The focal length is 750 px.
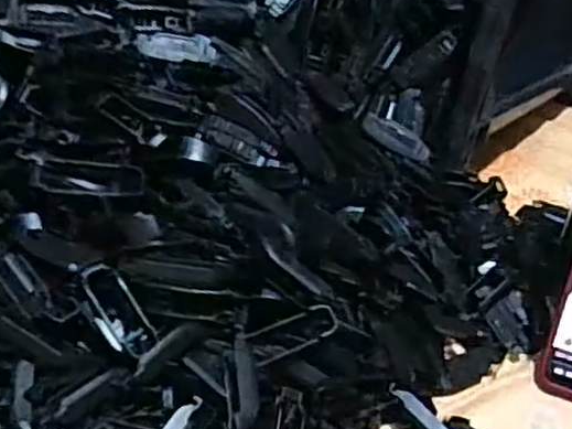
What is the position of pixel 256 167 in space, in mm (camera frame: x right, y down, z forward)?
(-17, -27, 441)

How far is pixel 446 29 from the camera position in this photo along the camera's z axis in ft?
1.686

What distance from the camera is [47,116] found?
0.448 metres

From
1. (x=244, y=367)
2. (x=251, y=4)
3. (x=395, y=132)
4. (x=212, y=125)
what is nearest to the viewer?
(x=244, y=367)

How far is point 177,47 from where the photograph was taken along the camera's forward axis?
0.484 meters

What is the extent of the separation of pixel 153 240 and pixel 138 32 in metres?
0.151

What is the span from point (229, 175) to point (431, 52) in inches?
7.15

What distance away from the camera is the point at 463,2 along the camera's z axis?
0.507 metres

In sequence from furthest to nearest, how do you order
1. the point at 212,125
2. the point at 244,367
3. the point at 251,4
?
the point at 251,4 → the point at 212,125 → the point at 244,367

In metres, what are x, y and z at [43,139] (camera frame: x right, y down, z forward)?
(-0.135, -0.041, 0.438)

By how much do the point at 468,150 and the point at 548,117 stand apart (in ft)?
0.791

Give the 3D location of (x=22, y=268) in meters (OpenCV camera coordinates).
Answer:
(-0.133, 0.028, 0.391)

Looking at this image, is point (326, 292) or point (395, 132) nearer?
point (326, 292)

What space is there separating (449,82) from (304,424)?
0.284 meters

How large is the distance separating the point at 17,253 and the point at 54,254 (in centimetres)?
1.9

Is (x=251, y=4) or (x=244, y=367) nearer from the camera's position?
(x=244, y=367)

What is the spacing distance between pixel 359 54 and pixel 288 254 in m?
0.196

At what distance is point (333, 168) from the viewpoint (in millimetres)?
462

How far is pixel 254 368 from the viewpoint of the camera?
1.194ft

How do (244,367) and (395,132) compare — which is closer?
(244,367)

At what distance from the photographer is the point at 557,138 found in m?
0.710

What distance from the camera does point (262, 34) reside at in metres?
0.536

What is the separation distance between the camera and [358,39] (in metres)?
0.549
